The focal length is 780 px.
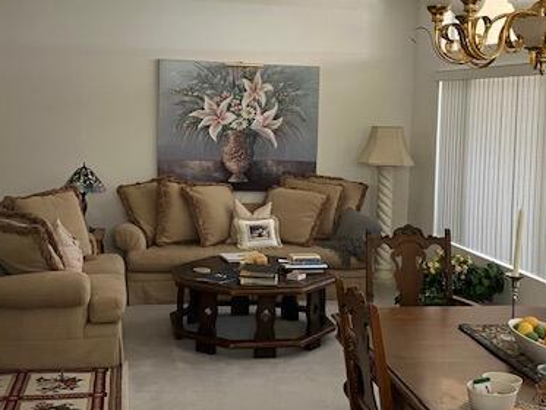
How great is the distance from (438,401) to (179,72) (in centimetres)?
498

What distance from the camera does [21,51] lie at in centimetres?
652

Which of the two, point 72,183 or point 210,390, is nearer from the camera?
point 210,390

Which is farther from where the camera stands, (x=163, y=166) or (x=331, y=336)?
(x=163, y=166)

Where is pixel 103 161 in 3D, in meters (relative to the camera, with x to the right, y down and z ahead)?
(-1.47, -0.38, 6.77)

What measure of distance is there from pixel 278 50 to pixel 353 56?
728 mm

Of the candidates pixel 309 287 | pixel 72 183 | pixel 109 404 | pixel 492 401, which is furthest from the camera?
pixel 72 183

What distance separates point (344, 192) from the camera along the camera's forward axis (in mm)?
6915

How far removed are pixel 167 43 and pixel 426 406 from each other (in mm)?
5089

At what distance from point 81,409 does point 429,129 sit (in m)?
4.25

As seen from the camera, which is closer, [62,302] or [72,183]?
[62,302]

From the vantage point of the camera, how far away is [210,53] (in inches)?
271

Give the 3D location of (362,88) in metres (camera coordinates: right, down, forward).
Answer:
(0.84, -1.10, 7.29)

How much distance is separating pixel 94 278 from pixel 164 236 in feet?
4.98

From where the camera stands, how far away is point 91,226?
683 centimetres

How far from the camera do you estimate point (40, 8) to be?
6.50m

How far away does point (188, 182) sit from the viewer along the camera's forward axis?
268 inches

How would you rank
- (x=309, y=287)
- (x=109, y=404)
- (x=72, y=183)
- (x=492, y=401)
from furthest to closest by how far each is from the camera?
1. (x=72, y=183)
2. (x=309, y=287)
3. (x=109, y=404)
4. (x=492, y=401)

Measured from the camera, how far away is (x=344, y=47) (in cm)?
719

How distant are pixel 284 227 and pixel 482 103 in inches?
76.1

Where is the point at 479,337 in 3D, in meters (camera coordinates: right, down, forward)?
(0.80, 0.51, 3.03)

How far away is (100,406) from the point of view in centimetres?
410

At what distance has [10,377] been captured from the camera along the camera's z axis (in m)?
4.47
